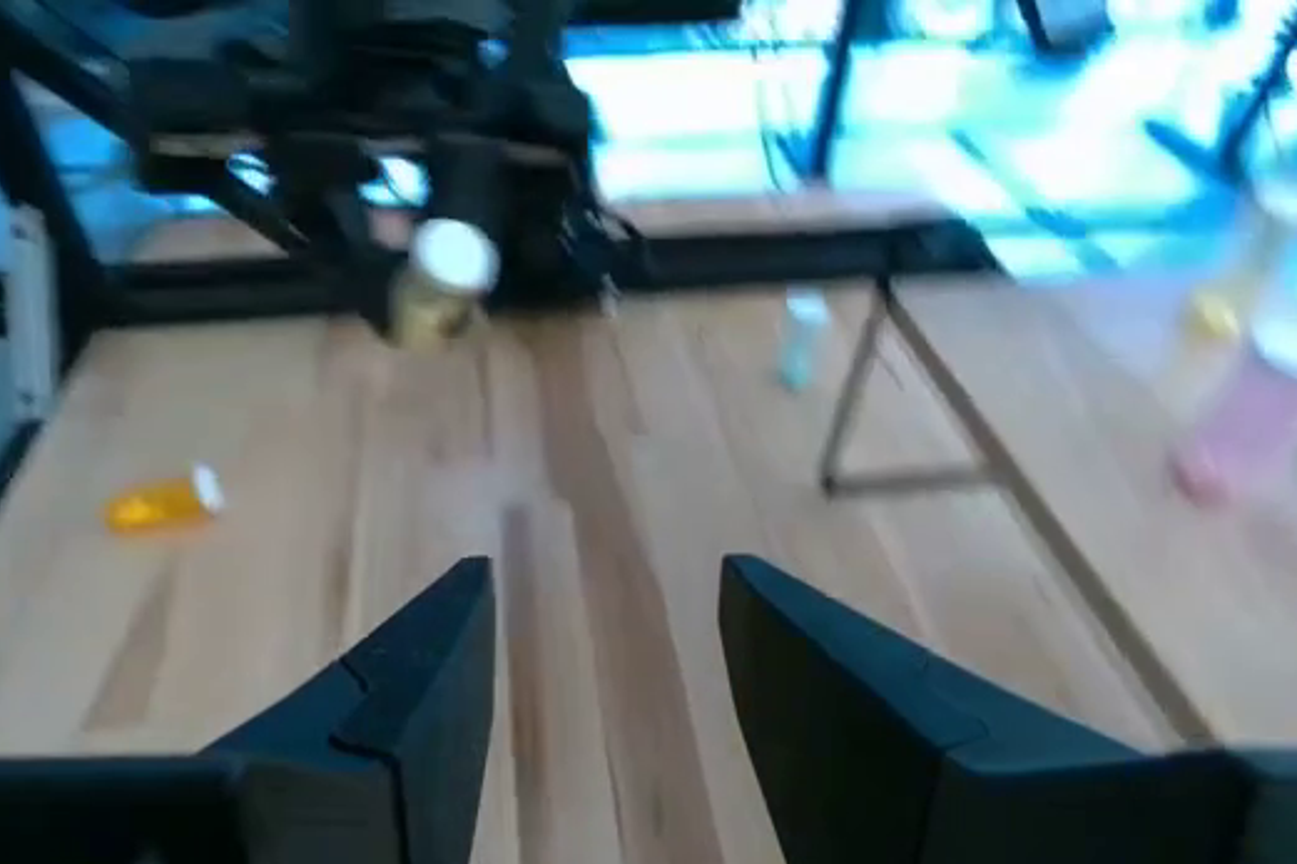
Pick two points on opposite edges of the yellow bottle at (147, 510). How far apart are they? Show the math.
Actual size ≈ 6.6 cm
Edge pixels: (107, 524), (218, 487)
Apparent size = √((218 − 107)² + (524 − 487)²) = 117 px
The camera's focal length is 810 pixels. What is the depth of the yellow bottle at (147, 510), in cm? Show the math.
Distance from the camera = focal length × actual size / apparent size = 810 × 6.6 / 117 = 45.7 cm
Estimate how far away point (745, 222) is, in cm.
74.6
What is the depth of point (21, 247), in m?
0.564
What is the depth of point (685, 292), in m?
0.667
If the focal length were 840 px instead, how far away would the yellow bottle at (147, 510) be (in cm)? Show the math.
Distance from the camera = focal length × actual size / apparent size = 840 × 6.6 / 117 = 47.4 cm
